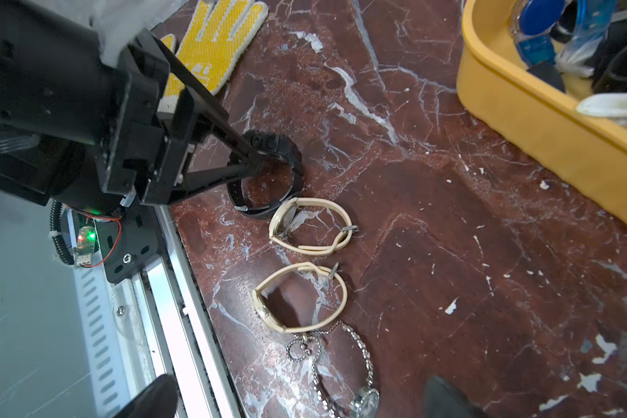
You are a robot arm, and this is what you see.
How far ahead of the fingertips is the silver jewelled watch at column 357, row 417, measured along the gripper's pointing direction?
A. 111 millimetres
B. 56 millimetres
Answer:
B.
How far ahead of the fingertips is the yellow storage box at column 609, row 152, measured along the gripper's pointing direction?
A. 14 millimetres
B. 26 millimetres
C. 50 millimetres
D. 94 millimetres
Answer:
D.
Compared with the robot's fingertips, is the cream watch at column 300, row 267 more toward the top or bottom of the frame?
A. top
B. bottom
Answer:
A.
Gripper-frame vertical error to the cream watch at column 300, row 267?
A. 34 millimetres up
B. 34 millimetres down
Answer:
B.
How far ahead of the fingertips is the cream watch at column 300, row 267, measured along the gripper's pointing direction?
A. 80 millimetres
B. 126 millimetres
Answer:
B.
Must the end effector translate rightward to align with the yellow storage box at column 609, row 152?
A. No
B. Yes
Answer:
B.
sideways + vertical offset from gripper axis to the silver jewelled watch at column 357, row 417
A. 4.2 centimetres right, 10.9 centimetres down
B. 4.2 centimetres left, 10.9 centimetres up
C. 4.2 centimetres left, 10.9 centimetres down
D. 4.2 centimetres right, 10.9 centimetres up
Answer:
A.
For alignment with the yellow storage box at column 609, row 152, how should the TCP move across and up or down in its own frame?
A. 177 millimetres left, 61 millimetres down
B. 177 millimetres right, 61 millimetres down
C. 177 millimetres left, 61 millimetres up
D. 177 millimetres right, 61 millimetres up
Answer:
D.
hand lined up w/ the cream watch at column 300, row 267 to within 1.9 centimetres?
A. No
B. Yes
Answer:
A.
